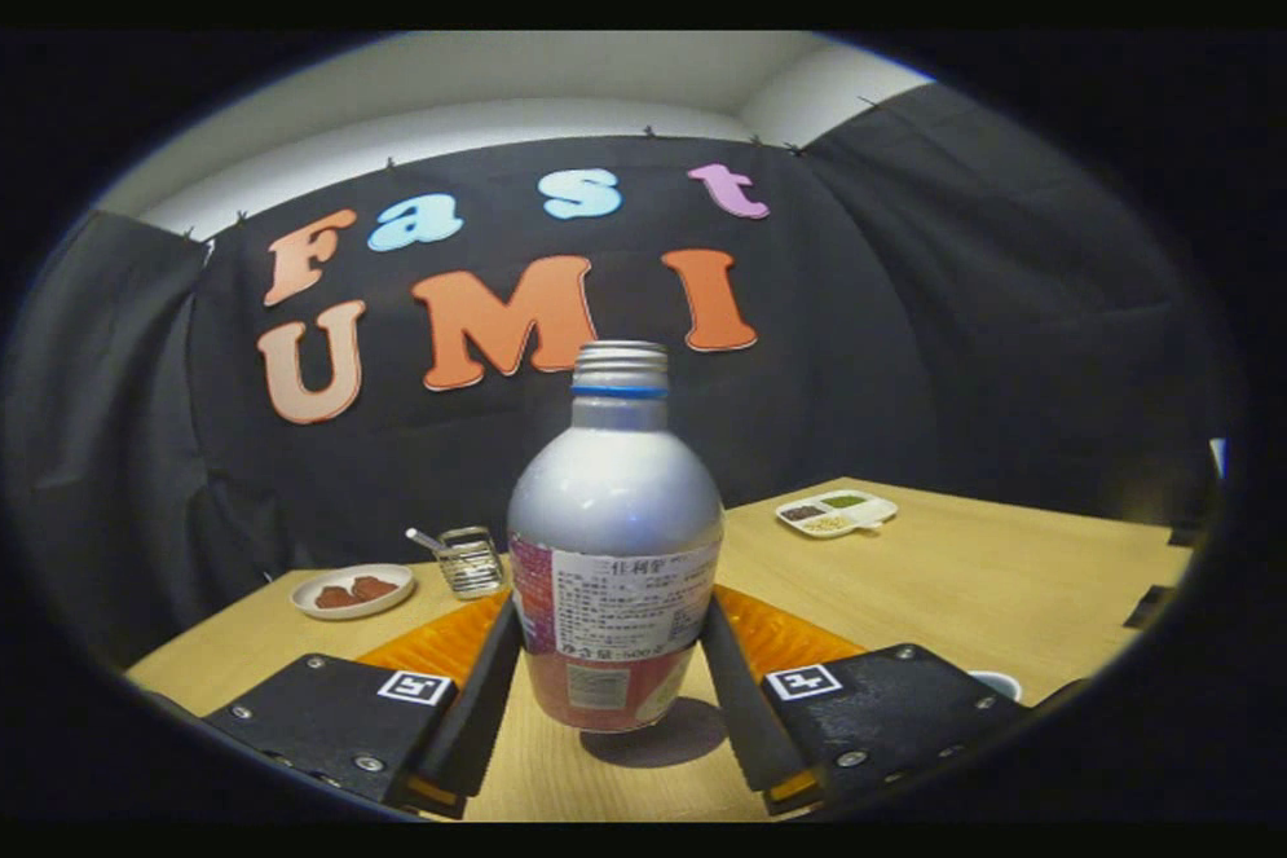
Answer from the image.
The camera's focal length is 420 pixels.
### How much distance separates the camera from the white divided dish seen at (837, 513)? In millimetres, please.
approximately 599 millimetres

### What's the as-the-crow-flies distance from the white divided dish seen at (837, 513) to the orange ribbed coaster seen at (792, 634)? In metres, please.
approximately 0.607 metres

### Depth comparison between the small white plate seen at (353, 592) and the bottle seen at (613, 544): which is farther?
the small white plate

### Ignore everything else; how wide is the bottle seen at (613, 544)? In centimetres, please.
approximately 6.1 centimetres

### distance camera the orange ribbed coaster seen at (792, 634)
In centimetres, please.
approximately 9.9 centimetres

